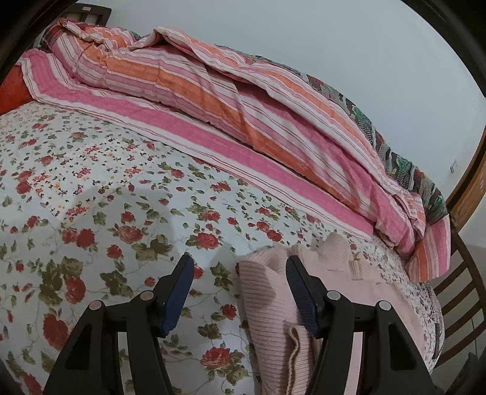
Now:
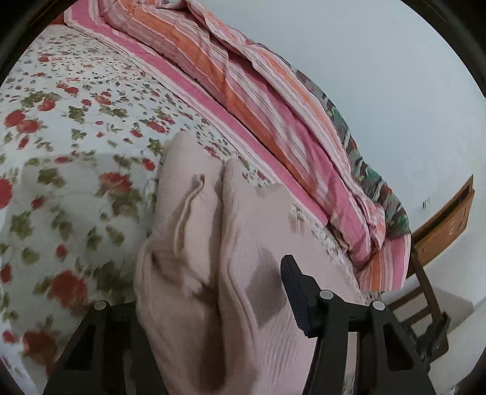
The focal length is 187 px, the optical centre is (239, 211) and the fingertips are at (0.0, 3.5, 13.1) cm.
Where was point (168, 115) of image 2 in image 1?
[207, 207]
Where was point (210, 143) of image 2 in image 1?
[258, 213]
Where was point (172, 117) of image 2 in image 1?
[212, 205]
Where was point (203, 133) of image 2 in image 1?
[247, 202]
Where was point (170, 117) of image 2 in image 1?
[210, 207]
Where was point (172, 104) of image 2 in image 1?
[202, 179]
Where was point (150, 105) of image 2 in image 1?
[183, 203]
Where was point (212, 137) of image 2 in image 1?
[255, 200]
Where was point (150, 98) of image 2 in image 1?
[177, 189]
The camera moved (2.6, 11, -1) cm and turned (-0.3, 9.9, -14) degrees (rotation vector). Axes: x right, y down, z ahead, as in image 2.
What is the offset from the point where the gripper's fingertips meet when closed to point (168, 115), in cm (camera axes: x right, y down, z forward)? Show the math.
Match in image 1: (207, 207)
Lens distortion: too large to triangulate
Depth by eye ≈ 21.8 cm
Right of the camera ≈ -9.8 cm
Down from the camera ≈ -13.1 cm
Offset = (right, down, depth) - fingertips = (-9.8, -13.1, 21.8) - (0.0, 3.5, 13.1) = (-9.8, -16.6, 8.7) cm
Between the fingers? no
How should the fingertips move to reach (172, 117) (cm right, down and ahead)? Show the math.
Match in image 1: (212, 205)
Lens distortion: too large to triangulate
Depth by eye ≈ 22.5 cm
Right of the camera ≈ -9.5 cm
Down from the camera ≈ -13.1 cm
Offset = (right, down, depth) - fingertips = (-9.5, -13.1, 22.5) - (0.0, 3.5, 13.1) = (-9.5, -16.6, 9.4) cm
Between the fingers? no
